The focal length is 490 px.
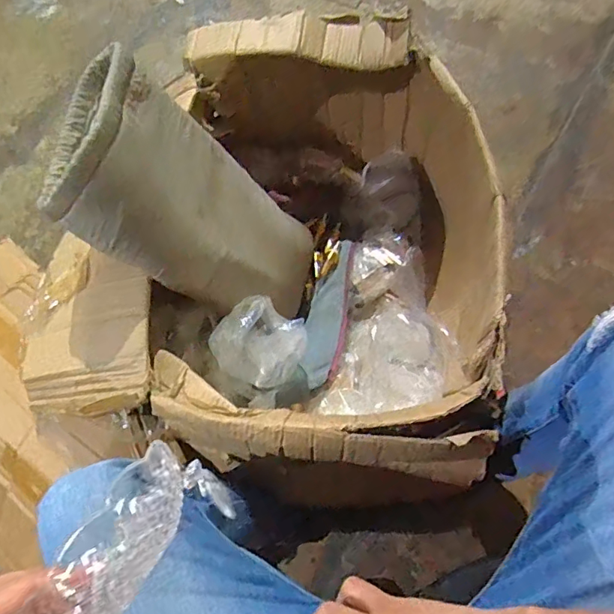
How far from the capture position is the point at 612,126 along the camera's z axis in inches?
49.85

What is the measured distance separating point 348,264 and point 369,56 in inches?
15.09

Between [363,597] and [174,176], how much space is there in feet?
1.816

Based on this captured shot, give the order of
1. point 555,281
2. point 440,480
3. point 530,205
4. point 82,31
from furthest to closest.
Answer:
point 82,31
point 530,205
point 555,281
point 440,480

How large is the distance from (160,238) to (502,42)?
44.85 inches

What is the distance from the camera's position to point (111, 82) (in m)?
0.602

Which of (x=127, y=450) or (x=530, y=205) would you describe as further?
(x=530, y=205)

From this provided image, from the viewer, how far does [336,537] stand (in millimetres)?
874

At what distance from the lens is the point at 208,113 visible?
0.946 metres

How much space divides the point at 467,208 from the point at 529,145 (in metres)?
0.555

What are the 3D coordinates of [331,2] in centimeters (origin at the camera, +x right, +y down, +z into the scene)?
(7.2, -89.0, 143.1)

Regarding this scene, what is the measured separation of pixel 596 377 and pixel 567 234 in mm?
812

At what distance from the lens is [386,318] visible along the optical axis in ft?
3.208

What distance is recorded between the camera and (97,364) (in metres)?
0.675

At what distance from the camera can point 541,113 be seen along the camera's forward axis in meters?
1.269

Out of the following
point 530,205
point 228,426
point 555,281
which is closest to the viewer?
point 228,426

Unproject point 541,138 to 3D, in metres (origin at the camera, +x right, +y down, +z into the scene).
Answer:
(0.602, -0.433, 1.272)

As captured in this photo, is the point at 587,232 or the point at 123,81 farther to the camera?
the point at 587,232

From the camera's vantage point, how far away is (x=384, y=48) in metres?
0.855

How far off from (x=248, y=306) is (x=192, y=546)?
0.368m

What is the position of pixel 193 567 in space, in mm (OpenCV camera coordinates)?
(-98, 224, 428)

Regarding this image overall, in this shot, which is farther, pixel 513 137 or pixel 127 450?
pixel 513 137

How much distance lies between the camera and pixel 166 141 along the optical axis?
2.243ft
